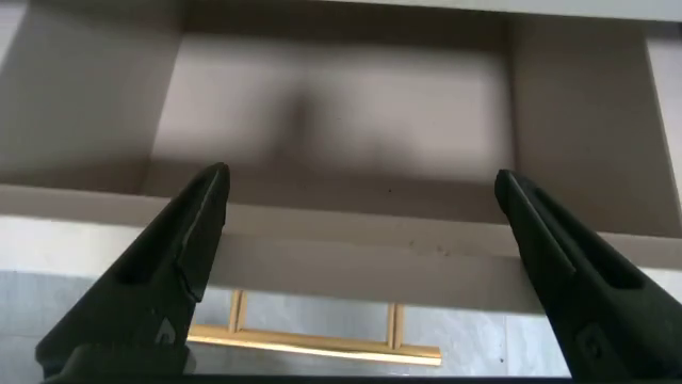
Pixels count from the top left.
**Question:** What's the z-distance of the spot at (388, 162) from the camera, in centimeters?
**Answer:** Depth: 28.7 cm.

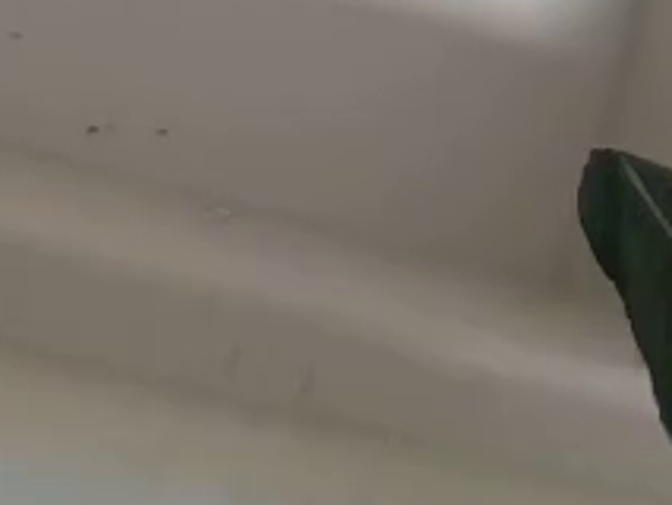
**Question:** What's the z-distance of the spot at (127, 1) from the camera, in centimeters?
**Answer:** Depth: 25.6 cm.

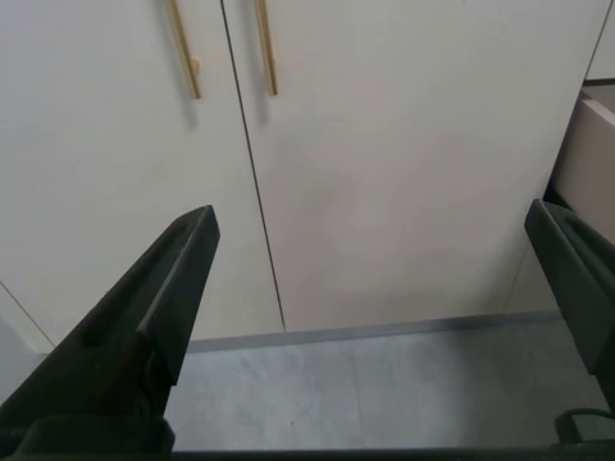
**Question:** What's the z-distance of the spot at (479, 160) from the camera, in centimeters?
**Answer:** Depth: 51.0 cm.

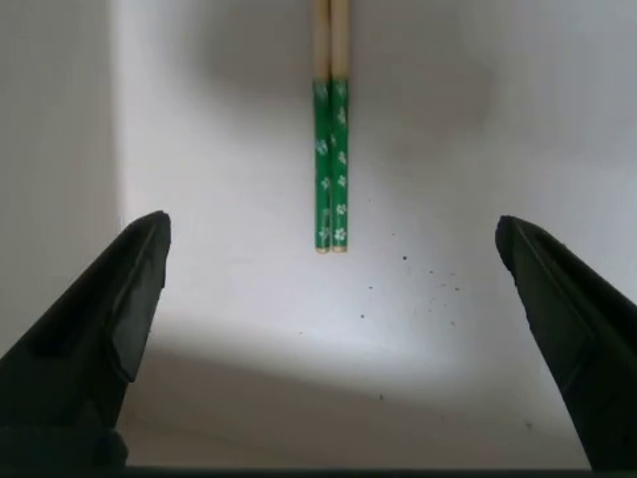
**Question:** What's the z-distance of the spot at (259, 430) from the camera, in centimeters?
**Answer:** Depth: 26.5 cm.

